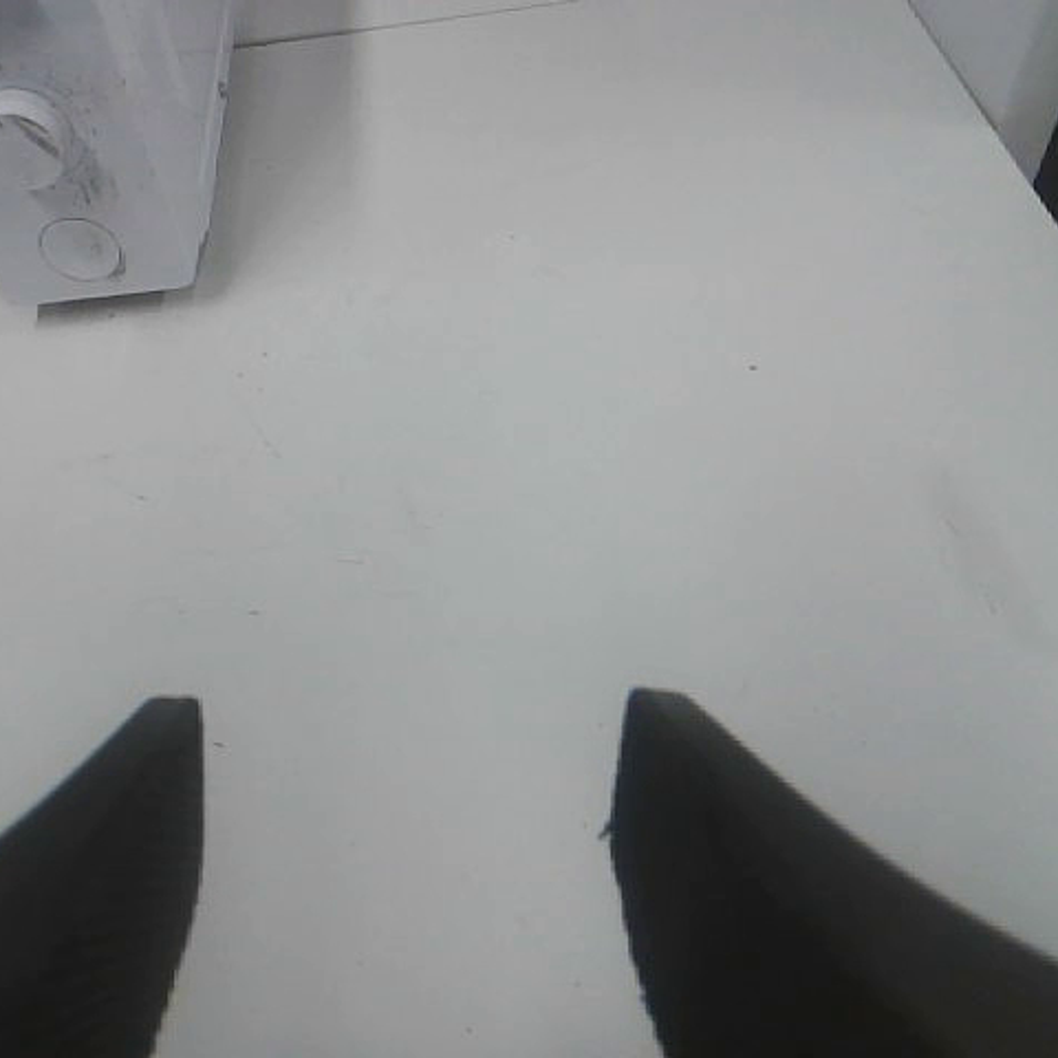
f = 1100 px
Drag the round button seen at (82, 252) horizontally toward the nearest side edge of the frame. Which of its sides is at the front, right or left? Left.
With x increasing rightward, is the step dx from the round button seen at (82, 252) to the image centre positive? Yes.
